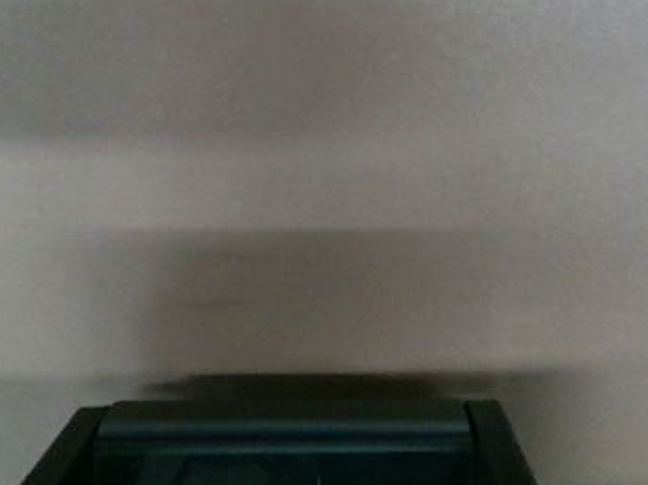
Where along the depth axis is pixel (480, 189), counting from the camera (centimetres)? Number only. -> 13.8
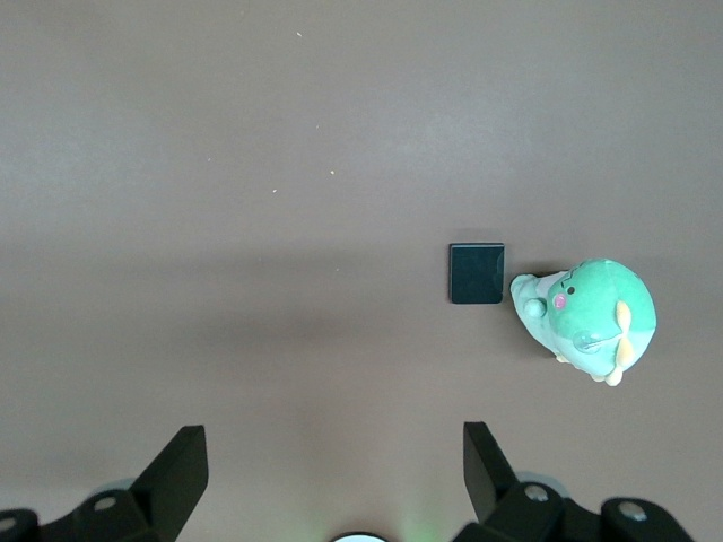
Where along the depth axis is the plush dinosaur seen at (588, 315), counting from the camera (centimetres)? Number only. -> 43.5
